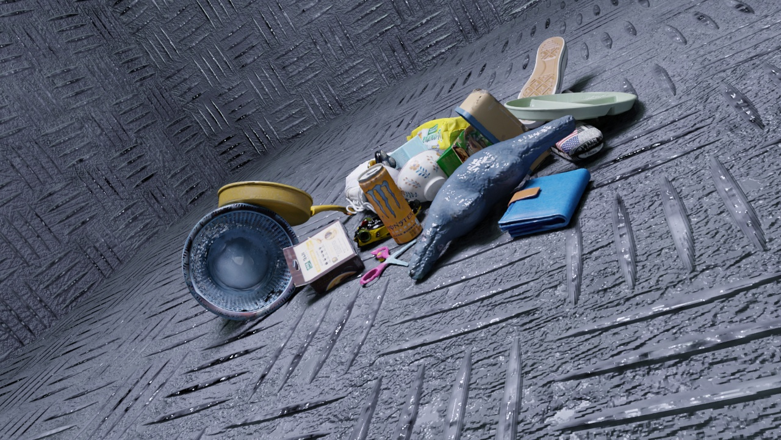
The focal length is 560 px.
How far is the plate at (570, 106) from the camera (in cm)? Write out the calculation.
Edge pixels: (504, 106), (636, 101)
Physical span ≈ 24.0 cm
Span in the image = √((636 - 504)² + (106 - 101)²) = 132 px
Depth = focal length × physical span / span in the image = 560 × 24.0 / 132 = 101.8 cm
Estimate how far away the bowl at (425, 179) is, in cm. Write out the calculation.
Edge pixels: (423, 151), (423, 202)
Physical span ≈ 10.3 cm
Span in the image = 202 - 151 = 51 px
Depth = focal length × physical span / span in the image = 560 × 10.3 / 51 = 113.1 cm
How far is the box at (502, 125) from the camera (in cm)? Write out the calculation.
Edge pixels: (467, 97), (539, 164)
Physical span ≈ 17.5 cm
Span in the image = √((539 - 467)² + (164 - 97)²) = 98 px
Depth = focal length × physical span / span in the image = 560 × 17.5 / 98 = 100.0 cm
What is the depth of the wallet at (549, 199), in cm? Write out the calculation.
Edge pixels: (500, 228), (589, 172)
Physical span ≈ 15.5 cm
Span in the image = √((589 - 500)² + (228 - 172)²) = 105 px
Depth = focal length × physical span / span in the image = 560 × 15.5 / 105 = 82.7 cm
